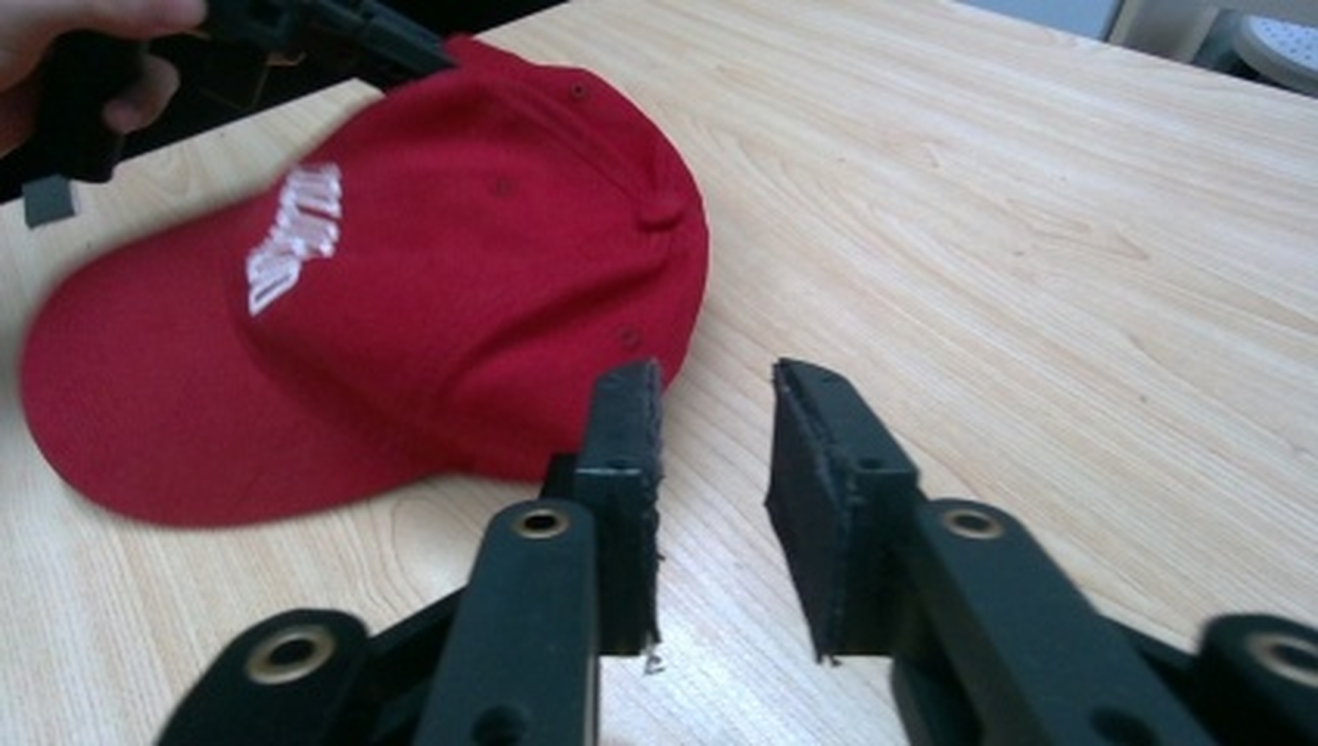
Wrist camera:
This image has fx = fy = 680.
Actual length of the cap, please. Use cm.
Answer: close to 22.7 centimeters
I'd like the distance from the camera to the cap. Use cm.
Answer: About 19.4 centimeters from the camera.
